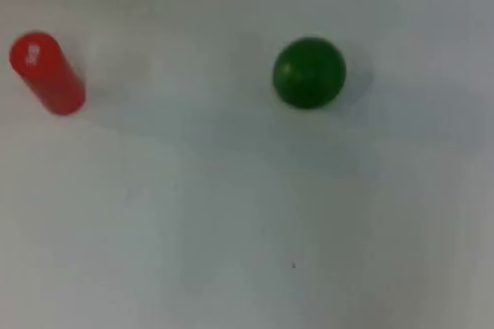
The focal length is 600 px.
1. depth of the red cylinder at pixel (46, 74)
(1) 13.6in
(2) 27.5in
1
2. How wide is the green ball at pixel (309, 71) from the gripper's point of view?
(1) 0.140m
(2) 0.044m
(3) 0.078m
2
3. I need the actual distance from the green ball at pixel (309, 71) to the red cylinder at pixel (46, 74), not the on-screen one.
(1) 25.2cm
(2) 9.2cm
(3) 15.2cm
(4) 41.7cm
3
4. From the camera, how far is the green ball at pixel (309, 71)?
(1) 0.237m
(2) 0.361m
2
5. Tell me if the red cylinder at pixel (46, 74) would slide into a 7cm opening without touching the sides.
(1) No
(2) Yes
2
